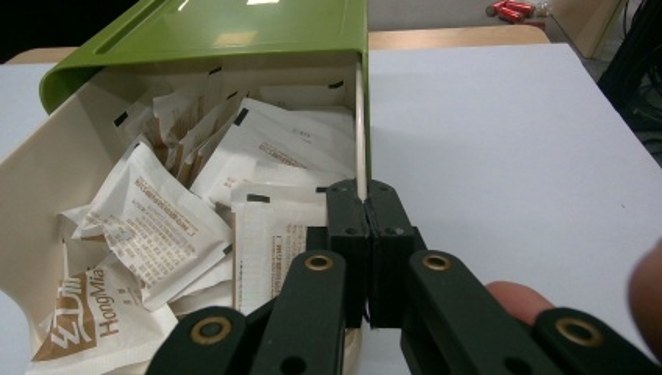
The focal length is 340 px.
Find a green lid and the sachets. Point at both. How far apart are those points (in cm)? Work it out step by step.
Green lid: at (234, 32), depth: about 15.9 cm
Sachets: at (156, 219), depth: about 14.8 cm
Gap across the image: about 9.3 cm
Depth gap = 15.9 - 14.8 = 1.1 cm
Distance = sqrt(gap across the image^2 + depth gap^2) = sqrt(9.3^2 + 1.1^2) = 9.4 cm
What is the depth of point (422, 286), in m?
0.064
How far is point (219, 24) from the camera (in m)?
0.168
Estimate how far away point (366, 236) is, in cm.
7.8
